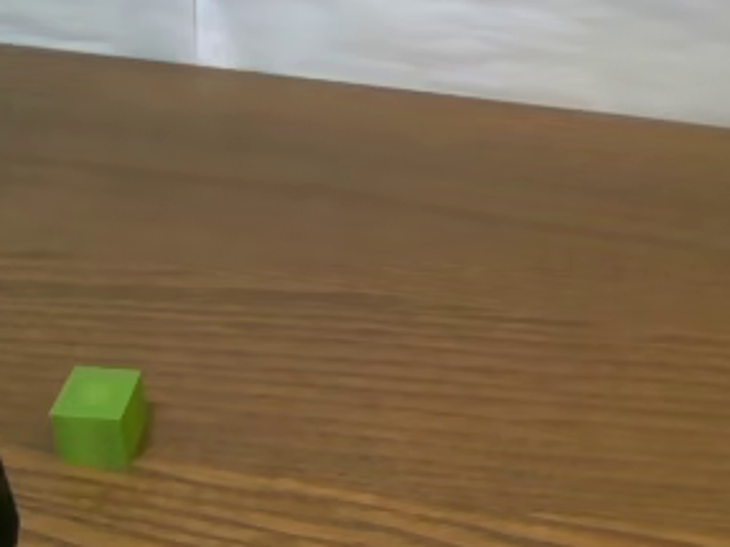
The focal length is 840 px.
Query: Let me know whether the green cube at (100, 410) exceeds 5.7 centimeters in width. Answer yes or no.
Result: No.
